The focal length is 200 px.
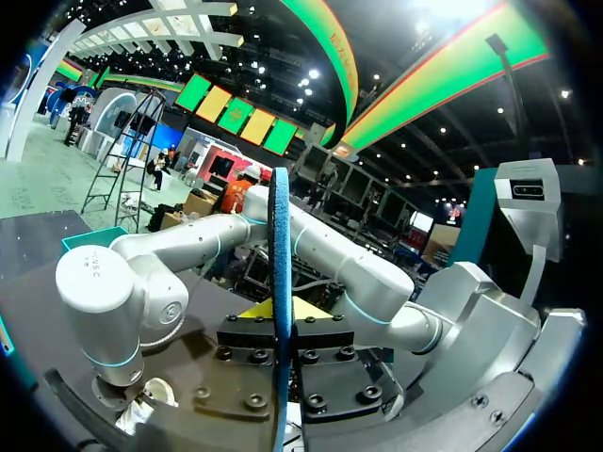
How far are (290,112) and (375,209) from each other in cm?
620.2

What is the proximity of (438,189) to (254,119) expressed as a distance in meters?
7.379

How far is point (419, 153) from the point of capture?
18.688ft

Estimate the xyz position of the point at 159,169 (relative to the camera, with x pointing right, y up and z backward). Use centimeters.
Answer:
(-352.8, 147.3, -421.6)

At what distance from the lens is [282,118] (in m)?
6.756

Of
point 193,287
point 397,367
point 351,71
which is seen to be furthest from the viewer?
point 351,71

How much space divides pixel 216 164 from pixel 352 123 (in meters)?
4.687

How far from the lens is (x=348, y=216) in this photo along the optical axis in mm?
2582

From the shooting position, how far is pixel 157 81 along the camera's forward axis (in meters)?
5.736

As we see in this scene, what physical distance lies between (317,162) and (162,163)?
434.6 cm

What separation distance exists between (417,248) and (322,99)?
241.61 inches

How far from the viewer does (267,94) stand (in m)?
6.408

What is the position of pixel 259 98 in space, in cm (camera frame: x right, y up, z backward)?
(-136.6, 497.2, -660.7)

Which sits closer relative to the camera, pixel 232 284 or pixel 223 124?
pixel 232 284

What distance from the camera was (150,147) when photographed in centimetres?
208.0

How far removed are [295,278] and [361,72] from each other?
5035 mm

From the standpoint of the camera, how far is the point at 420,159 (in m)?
5.914

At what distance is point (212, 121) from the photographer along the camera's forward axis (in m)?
6.270

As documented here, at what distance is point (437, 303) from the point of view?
0.393 metres

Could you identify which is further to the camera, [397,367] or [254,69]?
[254,69]

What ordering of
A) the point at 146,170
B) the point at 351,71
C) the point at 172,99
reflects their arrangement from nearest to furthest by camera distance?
the point at 351,71 → the point at 146,170 → the point at 172,99

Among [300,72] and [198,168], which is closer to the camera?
[300,72]

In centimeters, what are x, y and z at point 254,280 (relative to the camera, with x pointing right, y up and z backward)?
(-50.4, -70.0, -244.6)
